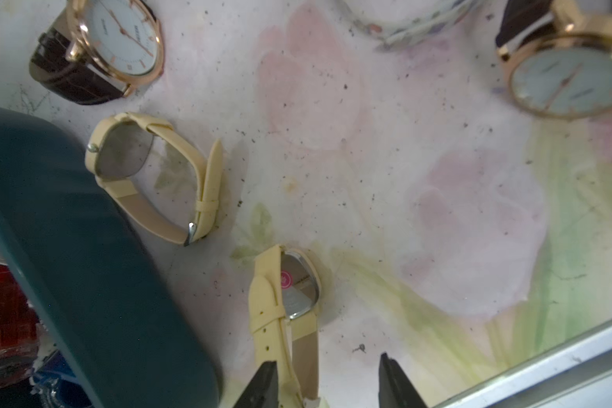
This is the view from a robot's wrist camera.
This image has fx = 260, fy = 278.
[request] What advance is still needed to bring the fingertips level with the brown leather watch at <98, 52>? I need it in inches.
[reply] The brown leather watch at <98, 52>: 3.2 inches.
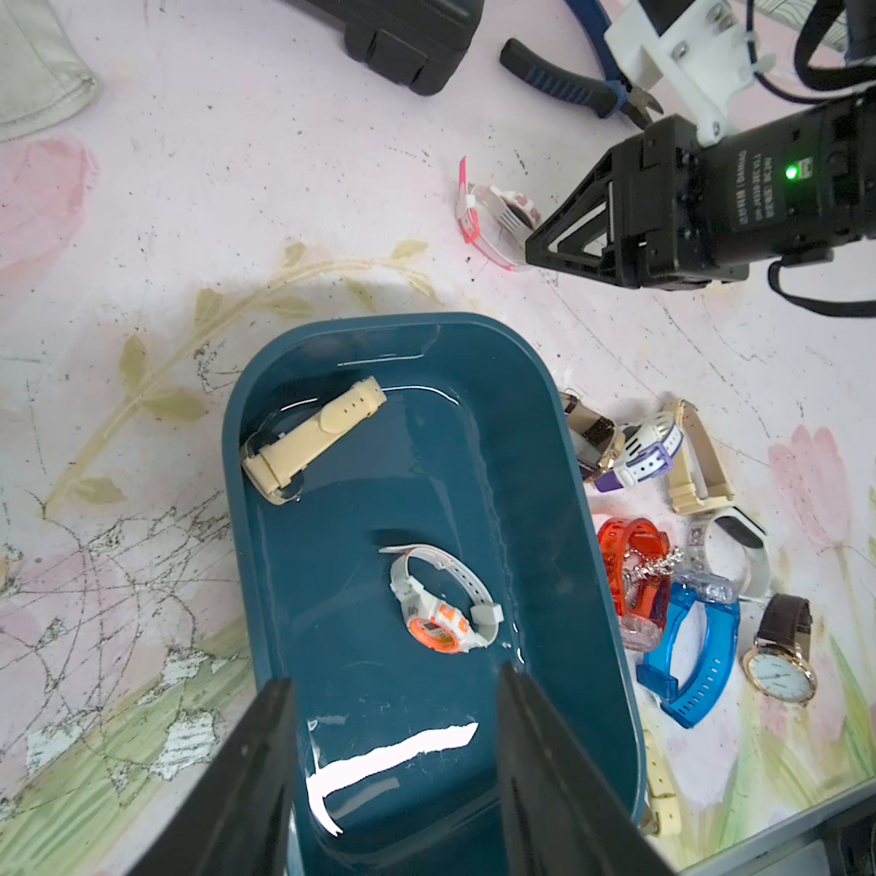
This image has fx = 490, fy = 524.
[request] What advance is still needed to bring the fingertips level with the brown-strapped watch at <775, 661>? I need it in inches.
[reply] The brown-strapped watch at <775, 661>: 6.5 inches.
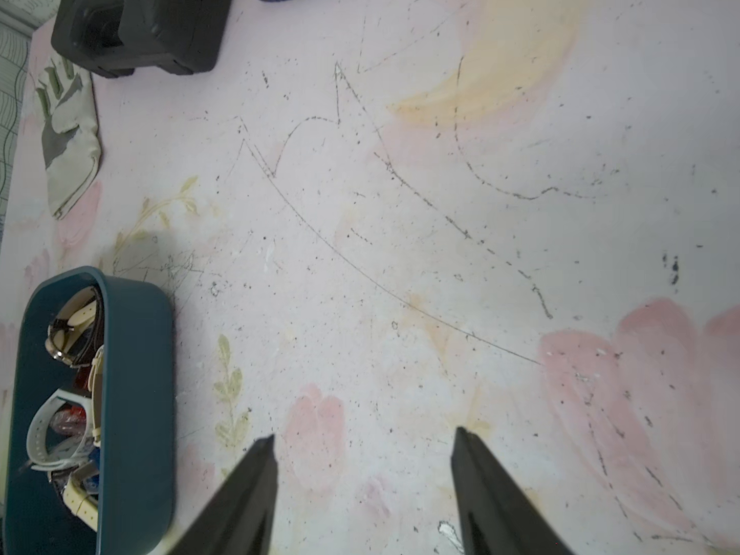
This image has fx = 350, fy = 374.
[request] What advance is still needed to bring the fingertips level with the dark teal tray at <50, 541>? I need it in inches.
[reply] The dark teal tray at <50, 541>: 4.3 inches.
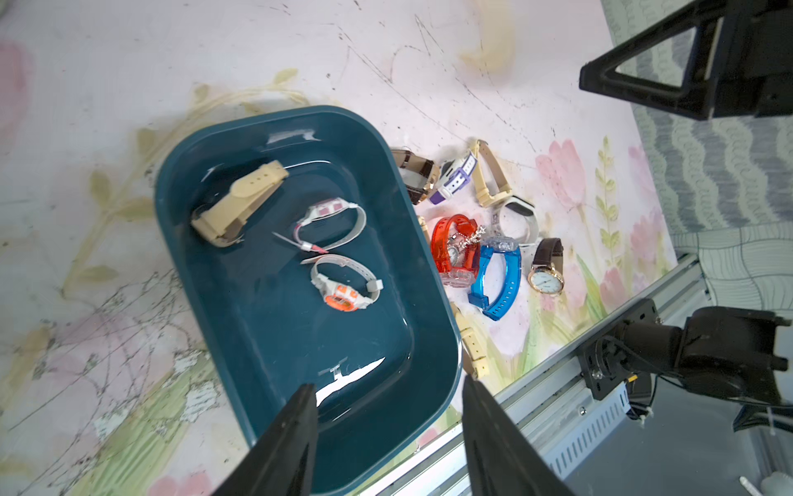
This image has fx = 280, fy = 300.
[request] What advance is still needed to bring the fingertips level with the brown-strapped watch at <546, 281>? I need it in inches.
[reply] The brown-strapped watch at <546, 281>: 8.8 inches.
